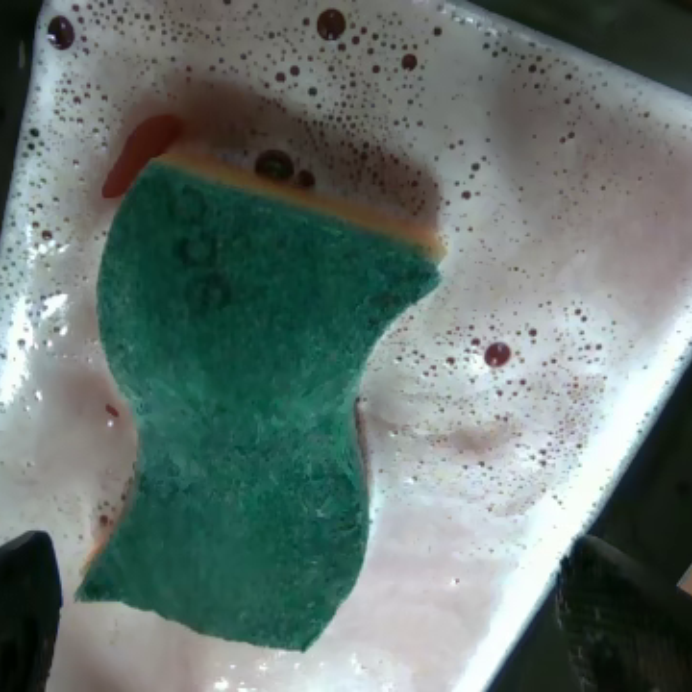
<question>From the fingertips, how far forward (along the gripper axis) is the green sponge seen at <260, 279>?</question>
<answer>1.8 inches</answer>
